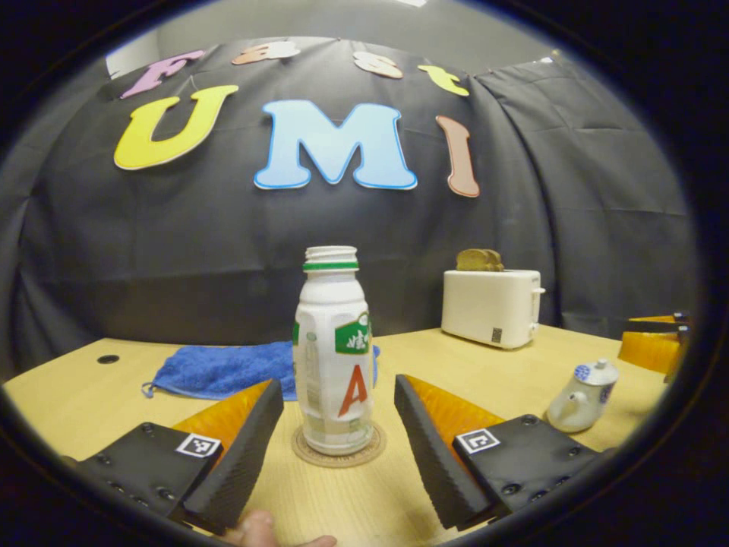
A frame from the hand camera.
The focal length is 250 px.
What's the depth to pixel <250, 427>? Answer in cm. 7.5 cm
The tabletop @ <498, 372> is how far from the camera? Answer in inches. 13.2 in
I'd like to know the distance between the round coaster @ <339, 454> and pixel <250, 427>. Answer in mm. 147 mm
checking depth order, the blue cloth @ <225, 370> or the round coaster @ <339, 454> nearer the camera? The round coaster
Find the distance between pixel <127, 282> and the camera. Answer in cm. 36.9 cm
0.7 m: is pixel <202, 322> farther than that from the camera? No
